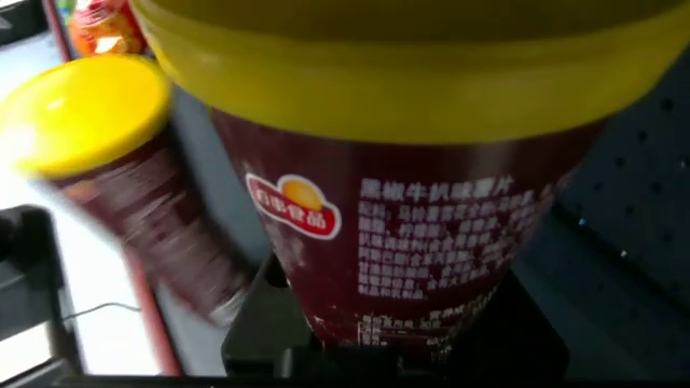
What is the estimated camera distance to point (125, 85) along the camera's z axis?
0.118m

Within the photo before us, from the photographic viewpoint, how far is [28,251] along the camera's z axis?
1.584 feet

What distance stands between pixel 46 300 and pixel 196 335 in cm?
30.4

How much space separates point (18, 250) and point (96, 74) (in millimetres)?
521

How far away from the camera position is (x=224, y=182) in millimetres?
397

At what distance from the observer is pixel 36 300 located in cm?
44.6

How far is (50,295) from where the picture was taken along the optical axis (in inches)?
17.76

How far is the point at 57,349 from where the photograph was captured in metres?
0.414

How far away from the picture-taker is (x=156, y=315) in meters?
0.295

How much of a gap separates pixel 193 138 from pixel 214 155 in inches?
1.79

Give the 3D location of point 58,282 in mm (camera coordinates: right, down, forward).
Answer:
(-383, 120, 475)

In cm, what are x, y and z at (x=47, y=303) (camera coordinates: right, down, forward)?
(-37.2, 13.9, 44.5)

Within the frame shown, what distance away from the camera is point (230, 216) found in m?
0.371

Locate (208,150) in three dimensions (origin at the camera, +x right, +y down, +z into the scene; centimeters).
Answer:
(-16.2, -5.3, 42.9)

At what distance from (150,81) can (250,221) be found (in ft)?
0.834

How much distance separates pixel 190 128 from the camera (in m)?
0.455
